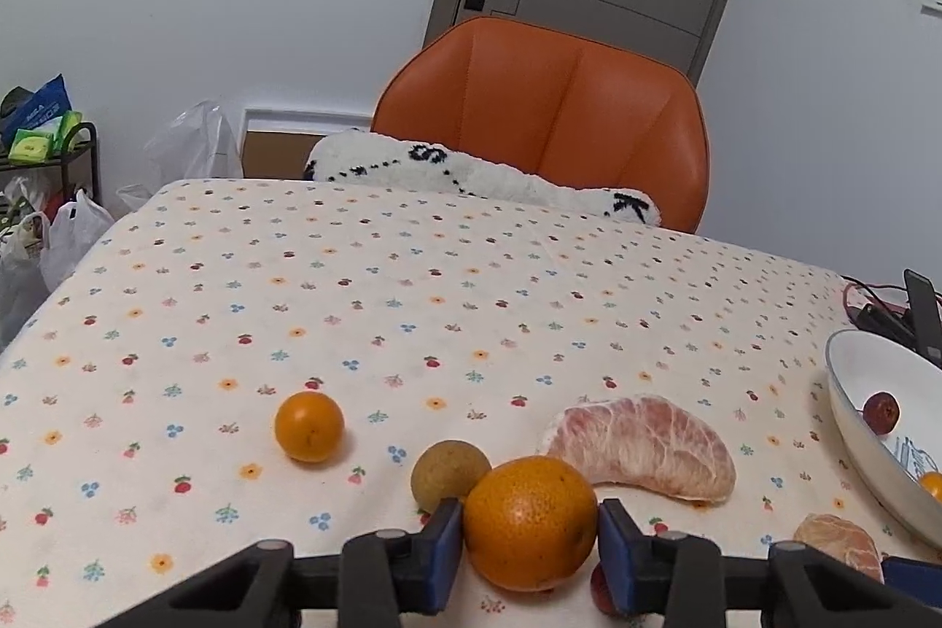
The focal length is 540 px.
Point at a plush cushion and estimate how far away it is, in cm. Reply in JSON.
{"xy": [482, 176], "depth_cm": 67.5}
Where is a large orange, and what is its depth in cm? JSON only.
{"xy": [529, 522], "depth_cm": 14.3}
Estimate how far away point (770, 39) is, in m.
1.250
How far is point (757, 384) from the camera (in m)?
0.314
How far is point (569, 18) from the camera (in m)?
1.370
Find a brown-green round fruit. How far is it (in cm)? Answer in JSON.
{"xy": [450, 475], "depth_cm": 17.3}
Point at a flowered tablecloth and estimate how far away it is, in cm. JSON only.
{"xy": [321, 303], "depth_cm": 26.4}
